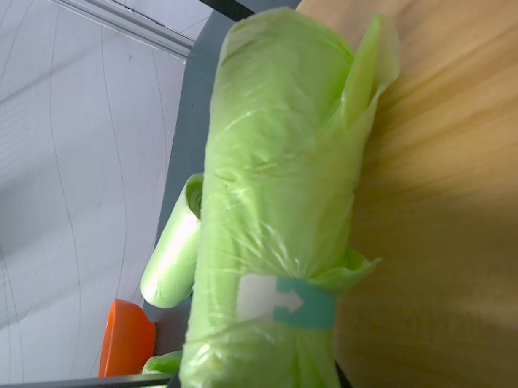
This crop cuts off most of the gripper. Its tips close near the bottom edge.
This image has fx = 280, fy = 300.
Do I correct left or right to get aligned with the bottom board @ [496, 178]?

right

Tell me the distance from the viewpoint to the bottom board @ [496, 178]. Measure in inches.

2.9 inches

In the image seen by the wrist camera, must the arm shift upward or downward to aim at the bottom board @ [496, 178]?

up

